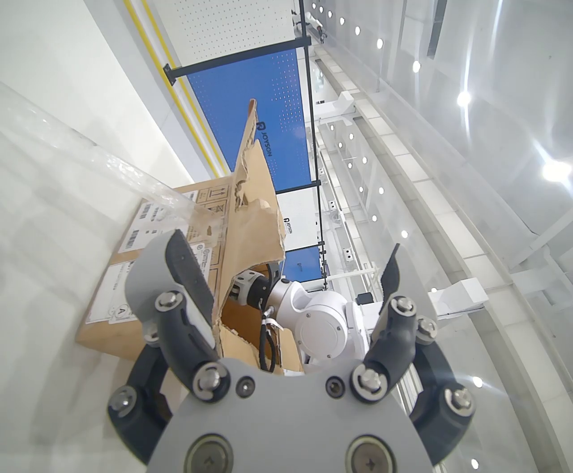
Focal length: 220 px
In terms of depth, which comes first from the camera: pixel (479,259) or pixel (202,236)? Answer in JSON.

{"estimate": "pixel (202,236)"}

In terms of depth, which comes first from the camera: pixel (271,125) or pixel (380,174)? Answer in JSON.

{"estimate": "pixel (271,125)"}

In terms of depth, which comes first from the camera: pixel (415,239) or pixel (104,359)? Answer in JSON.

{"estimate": "pixel (104,359)"}

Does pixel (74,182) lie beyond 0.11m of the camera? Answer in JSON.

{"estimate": true}

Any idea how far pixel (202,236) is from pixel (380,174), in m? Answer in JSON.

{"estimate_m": 7.49}

